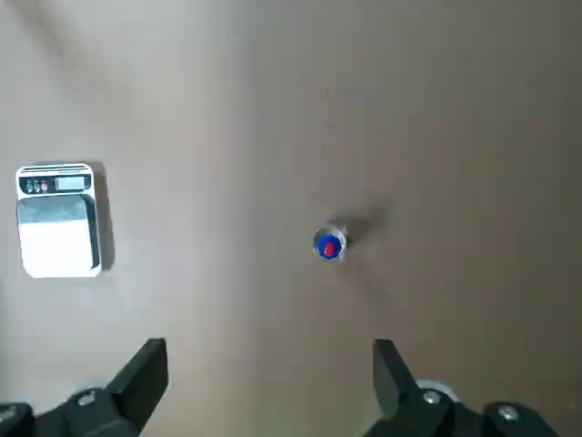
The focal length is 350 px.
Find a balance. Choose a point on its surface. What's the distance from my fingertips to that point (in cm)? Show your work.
Where the fingertips would meet: at (272, 343), depth ≈ 15.6 cm
Balance: at (57, 202), depth ≈ 61.9 cm
Forward = object depth − fingertip depth = 61.9 − 15.6 = 46.3 cm
Right of the fingertips ≈ -40.7 cm
Down from the fingertips ≈ -8.6 cm
Straight-line distance = √(forward² + right² + down²) = √(46.3² + (-40.7)² + (-8.6)²) = 62.2 cm
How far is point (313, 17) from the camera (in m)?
0.583
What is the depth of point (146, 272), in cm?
64.7
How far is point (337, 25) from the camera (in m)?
0.581
